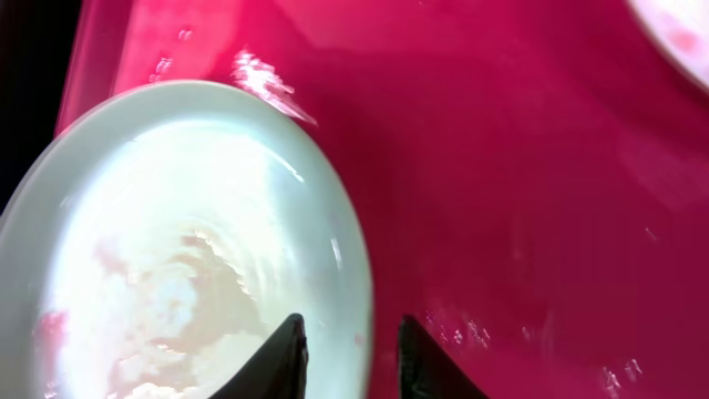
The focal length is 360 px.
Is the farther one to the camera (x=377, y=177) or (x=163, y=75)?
(x=163, y=75)

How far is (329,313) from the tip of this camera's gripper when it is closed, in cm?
3.5

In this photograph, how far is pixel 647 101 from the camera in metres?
0.115

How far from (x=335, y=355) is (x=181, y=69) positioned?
154 mm

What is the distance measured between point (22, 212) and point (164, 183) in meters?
0.065

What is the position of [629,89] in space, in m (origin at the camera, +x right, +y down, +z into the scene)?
(0.092, -0.036, 0.117)

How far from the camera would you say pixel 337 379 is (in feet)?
0.422

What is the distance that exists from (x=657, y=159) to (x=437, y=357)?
0.335ft

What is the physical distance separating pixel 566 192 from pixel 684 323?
50 mm

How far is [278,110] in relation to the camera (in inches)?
6.11

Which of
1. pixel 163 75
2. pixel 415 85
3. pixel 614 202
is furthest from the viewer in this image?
pixel 163 75

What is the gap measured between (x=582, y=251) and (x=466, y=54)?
8.1cm

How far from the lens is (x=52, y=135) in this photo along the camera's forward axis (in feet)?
0.683

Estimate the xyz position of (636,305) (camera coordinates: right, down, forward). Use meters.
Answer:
(0.090, 0.034, 0.112)

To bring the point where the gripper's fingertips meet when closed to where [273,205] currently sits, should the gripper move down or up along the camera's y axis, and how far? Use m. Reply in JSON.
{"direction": "up", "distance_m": 0.032}

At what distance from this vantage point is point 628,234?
0.375 ft

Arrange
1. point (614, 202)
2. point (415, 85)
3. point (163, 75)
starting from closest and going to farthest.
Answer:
point (614, 202)
point (415, 85)
point (163, 75)

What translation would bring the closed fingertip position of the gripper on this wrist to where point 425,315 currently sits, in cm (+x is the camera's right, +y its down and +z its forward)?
(2.8, 0.8, 3.7)

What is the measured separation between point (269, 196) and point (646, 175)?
130 millimetres

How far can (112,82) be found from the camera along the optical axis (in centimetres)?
19.5

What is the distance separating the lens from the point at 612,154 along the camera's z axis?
0.117 m

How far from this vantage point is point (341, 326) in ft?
0.424

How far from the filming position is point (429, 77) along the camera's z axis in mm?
139

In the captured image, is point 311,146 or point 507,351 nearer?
point 507,351

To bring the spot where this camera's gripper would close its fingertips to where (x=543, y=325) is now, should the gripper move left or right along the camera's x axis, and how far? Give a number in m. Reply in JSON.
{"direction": "right", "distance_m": 0.065}

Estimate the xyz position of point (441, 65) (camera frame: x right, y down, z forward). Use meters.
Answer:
(0.035, -0.051, 0.138)

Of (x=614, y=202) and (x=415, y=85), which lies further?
(x=415, y=85)
